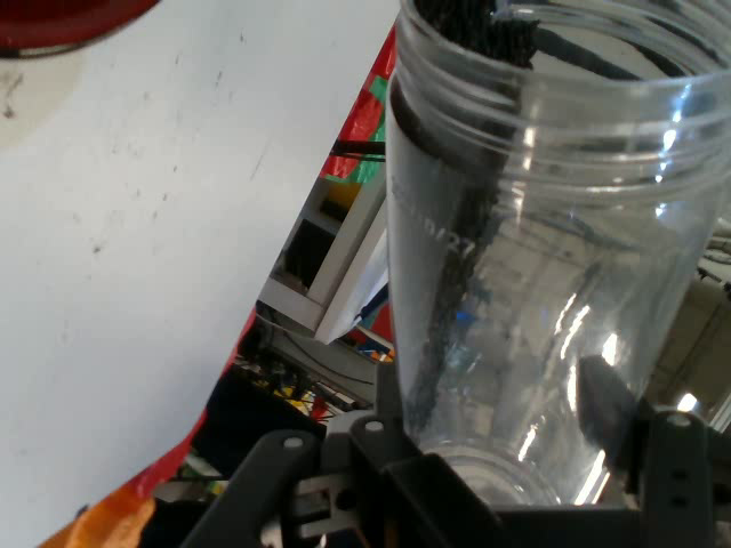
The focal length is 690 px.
Measure how much further back the spot at pixel (359, 248) is relative to the spot at pixel (2, 469). Measure in millimetres. Don't use digits. -> Seven hundred seventy millimetres.
I want the one farther from the camera, the spot at pixel (338, 255) or the spot at pixel (318, 228). -> The spot at pixel (318, 228).
Of the spot at pixel (263, 41) and the spot at pixel (283, 475), which lies nearer to the camera? -> The spot at pixel (283, 475).
How far apart, point to point, are the spot at pixel (263, 41) and the spot at pixel (318, 228), in millimetres? Don't use digits. -> One thousand eight hundred thirteen millimetres.
Find the distance between the spot at pixel (71, 355) and the camera. Measure in millimetres. Don't use digits. -> Three hundred eighty-three millimetres.
